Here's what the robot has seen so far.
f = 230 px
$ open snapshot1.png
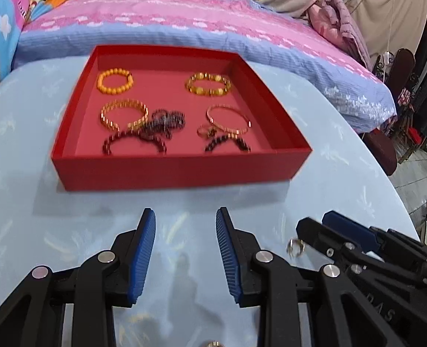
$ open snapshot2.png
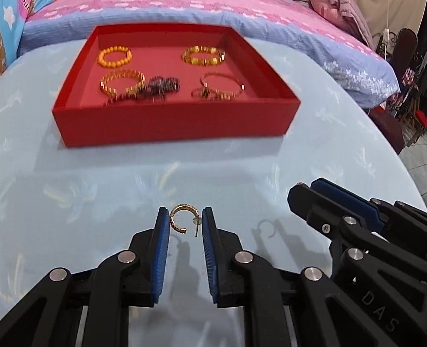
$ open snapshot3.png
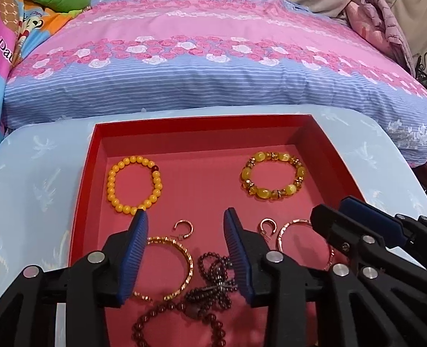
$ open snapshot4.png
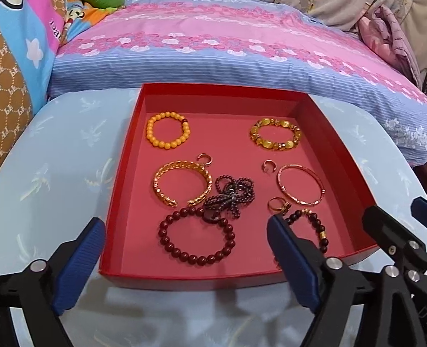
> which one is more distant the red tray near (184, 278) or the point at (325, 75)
the point at (325, 75)
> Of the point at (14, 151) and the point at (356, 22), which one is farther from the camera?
the point at (356, 22)
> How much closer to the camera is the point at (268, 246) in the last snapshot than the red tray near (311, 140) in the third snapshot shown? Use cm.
4.8 centimeters
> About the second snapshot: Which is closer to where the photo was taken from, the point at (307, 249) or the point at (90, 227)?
the point at (90, 227)
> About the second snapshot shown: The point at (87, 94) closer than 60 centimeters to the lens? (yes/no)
yes
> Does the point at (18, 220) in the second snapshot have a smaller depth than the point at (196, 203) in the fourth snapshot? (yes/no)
yes
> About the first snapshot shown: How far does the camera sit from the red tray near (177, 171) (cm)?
18.8 centimeters
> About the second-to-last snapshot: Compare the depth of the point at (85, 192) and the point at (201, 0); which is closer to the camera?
the point at (85, 192)
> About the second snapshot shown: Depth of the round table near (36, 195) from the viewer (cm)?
15.5 centimeters
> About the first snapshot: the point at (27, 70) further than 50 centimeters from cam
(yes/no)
no
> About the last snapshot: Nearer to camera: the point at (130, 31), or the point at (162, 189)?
the point at (162, 189)
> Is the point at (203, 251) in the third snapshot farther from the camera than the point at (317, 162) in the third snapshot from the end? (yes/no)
no
